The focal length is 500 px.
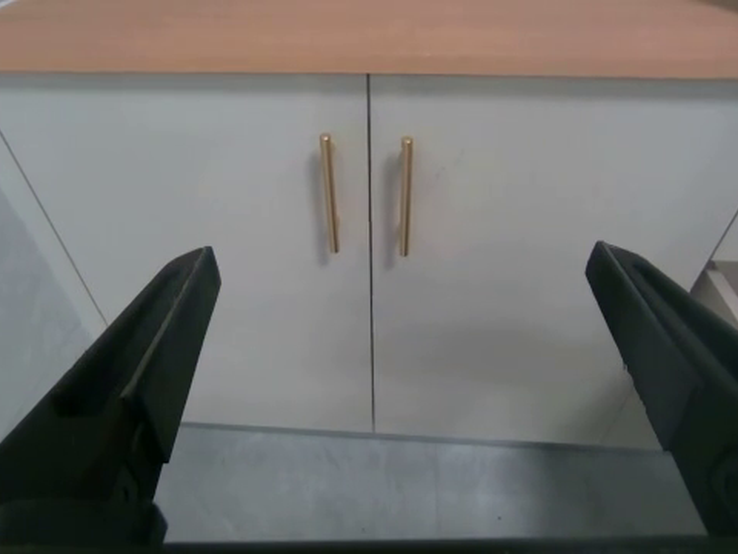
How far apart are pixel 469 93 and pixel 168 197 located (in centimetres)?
34.6

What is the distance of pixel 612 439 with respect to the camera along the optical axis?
2.794 feet

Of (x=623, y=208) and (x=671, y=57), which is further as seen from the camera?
(x=623, y=208)

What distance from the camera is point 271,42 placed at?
455 millimetres

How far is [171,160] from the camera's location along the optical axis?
535 mm

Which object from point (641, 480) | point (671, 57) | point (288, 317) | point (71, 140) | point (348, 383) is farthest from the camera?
point (641, 480)

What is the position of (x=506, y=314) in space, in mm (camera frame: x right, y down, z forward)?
(181, 50, 668)

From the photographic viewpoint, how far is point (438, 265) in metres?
0.615

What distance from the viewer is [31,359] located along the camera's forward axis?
643mm

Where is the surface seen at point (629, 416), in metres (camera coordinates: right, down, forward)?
(0.418, 0.224, 0.804)

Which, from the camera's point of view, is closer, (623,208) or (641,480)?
(623,208)

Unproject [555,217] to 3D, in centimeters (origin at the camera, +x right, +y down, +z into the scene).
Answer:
(20.5, -6.6, 55.6)

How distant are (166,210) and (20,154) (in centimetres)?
16.0

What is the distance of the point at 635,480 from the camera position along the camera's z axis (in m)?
0.929

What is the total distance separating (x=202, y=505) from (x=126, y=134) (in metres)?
0.684

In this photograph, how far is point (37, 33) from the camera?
472 mm

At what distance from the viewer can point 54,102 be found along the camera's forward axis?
49.9 centimetres

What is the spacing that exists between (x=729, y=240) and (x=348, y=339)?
0.483m

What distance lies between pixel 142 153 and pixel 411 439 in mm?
728

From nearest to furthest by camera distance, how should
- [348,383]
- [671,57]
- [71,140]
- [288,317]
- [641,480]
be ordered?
[671,57] < [71,140] < [288,317] < [348,383] < [641,480]

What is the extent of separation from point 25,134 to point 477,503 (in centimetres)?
87.7

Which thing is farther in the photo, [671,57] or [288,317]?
[288,317]

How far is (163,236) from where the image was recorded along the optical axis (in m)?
0.610
